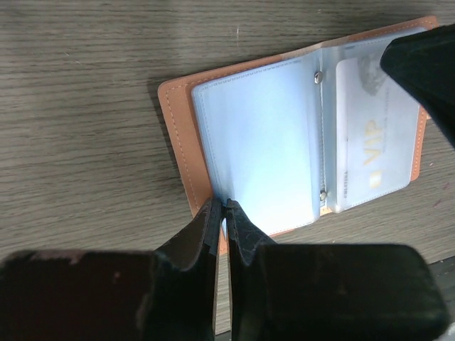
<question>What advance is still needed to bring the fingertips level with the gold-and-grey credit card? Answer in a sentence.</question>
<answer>In the pointing direction, the distance still to close between the jaws and the gold-and-grey credit card is 3.9 centimetres.</answer>
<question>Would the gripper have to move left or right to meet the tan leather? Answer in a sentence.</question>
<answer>Horizontally, the tan leather is offset from the gripper to the left.</answer>
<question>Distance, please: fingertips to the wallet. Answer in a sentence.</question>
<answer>Measured from the fingertips, the wallet is 5.7 centimetres away.</answer>
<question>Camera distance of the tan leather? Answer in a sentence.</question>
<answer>Measured from the camera, the tan leather is 12.3 centimetres away.</answer>
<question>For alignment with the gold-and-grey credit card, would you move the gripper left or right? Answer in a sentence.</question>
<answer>To center on the gold-and-grey credit card, the arm must translate right.</answer>
